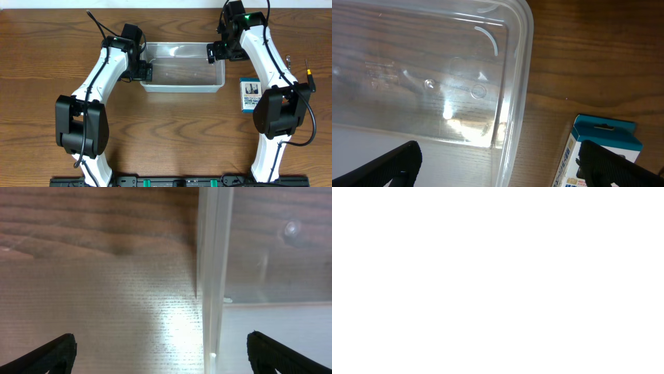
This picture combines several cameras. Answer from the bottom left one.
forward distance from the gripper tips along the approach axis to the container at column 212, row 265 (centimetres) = 8.7
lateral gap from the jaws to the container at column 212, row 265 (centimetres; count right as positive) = 4.6
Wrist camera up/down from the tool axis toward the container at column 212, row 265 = up
